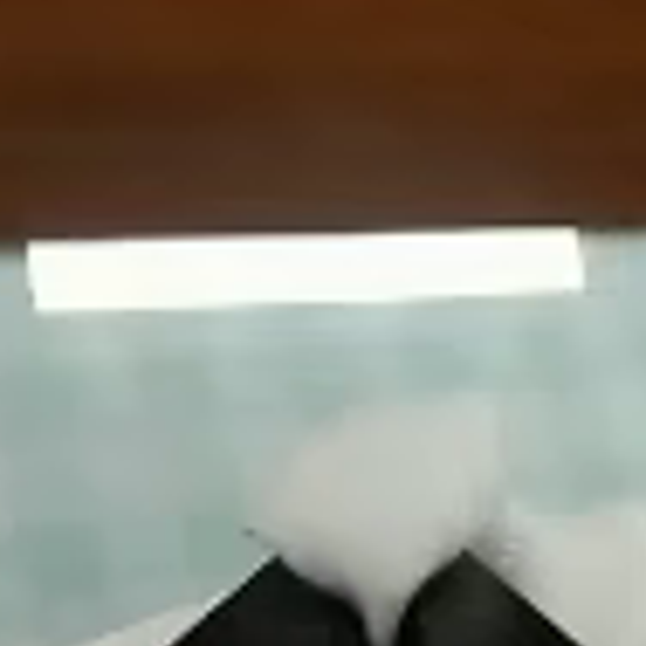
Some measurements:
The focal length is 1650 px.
the camera and the surface at [58, 484] less than 40 cm apart?
[1] Yes
[2] No
Answer: [2]
the camera and the surface at [216, 457] less than 40 cm apart?
[1] Yes
[2] No
Answer: [2]
the camera and the surface at [532, 463] less than 100 cm apart?
[1] No
[2] Yes
Answer: [2]
the camera and the surface at [285, 333] less than 200 cm apart?
[1] Yes
[2] No
Answer: [1]
